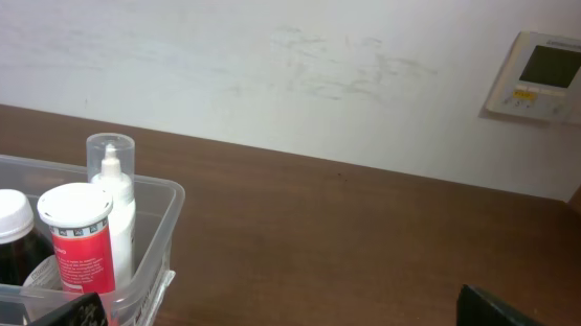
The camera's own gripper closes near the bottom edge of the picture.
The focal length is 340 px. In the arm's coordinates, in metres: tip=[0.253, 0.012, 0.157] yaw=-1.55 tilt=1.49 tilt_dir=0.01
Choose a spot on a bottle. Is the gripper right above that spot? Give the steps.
Bottle: pixel (110, 170)
Going straight down, the gripper lands: below the image
Gap right in the image ≈ -0.099 m
Gap up in the image ≈ 0.133 m
Image right, in the arm's axes = (cos(yaw), sin(yaw)) = (cos(-1.55), sin(-1.55)) = (0.021, -1.000)
Image up, in the arm's axes = (-sin(yaw), cos(yaw)) = (1.000, 0.021)
Move = gap right * image right + gap up * image up = -0.099 * (0.021, -1.000) + 0.133 * (1.000, 0.021) = (0.131, 0.102) m
Target = tip + move = (0.253, 0.012) + (0.131, 0.102) = (0.384, 0.114) m
Length of the move = sqrt(0.131^2 + 0.102^2) = 0.166 m
Lined up (within 0.02 m)? 0.166 >= 0.02, so no
